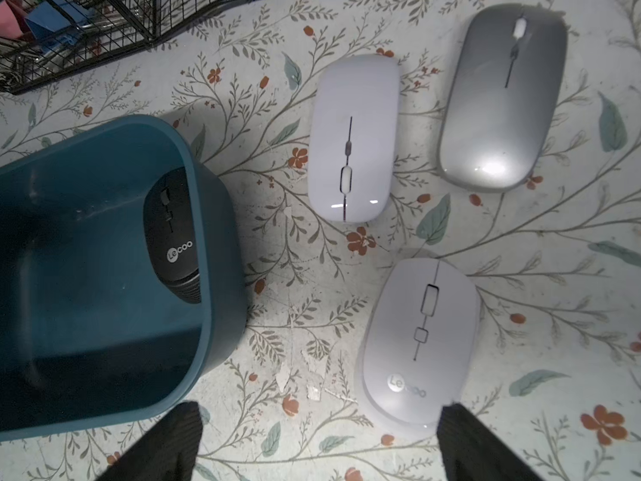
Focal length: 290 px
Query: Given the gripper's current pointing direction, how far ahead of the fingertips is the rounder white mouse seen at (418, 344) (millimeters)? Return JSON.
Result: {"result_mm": 60}
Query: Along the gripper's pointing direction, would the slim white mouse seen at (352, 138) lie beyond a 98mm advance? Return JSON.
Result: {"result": true}
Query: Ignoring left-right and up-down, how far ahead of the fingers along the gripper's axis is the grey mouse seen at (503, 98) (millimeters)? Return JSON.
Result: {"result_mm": 126}
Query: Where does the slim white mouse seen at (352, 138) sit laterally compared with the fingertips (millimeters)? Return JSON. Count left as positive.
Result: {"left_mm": -17}
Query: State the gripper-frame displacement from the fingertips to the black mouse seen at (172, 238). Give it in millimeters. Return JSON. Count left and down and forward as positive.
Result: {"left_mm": 106, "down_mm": -7, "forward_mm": 121}
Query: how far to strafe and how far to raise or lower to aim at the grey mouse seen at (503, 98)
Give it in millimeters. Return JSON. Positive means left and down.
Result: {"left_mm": -103, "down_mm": -88}
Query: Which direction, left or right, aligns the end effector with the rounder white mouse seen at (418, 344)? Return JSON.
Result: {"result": "right"}
